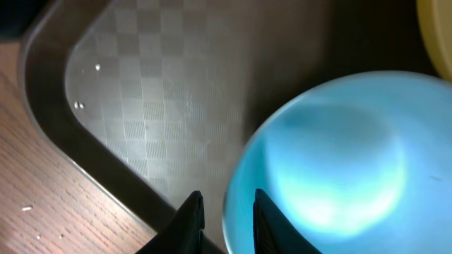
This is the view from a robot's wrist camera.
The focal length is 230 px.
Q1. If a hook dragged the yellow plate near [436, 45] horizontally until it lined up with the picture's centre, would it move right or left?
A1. left

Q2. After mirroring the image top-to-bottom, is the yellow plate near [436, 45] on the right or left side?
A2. right

